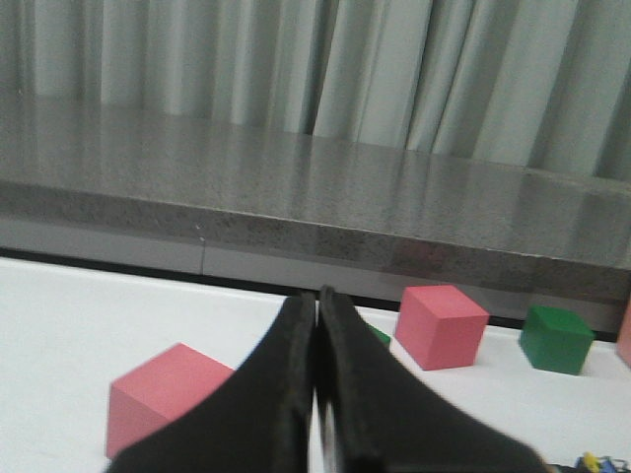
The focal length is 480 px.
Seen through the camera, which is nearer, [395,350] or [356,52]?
[395,350]

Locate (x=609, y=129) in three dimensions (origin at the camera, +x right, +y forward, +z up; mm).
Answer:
(698, 1160, 202)

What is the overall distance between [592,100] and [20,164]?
3.875 ft

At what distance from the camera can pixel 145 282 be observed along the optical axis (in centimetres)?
55.1

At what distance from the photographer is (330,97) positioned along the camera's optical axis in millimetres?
1141

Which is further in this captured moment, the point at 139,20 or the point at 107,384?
the point at 139,20

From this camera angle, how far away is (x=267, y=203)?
1.903 feet

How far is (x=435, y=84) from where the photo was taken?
3.686 feet

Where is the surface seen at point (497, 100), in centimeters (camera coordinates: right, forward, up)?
(43.5, 116.7, 27.5)

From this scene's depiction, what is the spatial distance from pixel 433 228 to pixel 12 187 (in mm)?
475

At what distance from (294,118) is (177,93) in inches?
10.88

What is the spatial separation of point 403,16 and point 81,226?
838 mm

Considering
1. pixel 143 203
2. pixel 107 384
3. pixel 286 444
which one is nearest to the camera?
pixel 286 444

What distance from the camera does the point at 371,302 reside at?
0.579 metres

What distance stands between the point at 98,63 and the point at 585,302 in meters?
1.092

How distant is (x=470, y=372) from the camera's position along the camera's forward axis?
0.481 m

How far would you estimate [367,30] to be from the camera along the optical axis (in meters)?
1.125

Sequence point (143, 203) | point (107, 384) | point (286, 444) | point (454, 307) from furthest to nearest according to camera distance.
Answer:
point (143, 203) → point (454, 307) → point (107, 384) → point (286, 444)

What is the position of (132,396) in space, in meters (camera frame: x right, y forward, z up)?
(-0.112, 0.297, -0.111)

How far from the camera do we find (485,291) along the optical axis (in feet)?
1.853

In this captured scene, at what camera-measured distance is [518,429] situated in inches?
16.25

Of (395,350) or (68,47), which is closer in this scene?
(395,350)

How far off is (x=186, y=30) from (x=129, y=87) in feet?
0.635
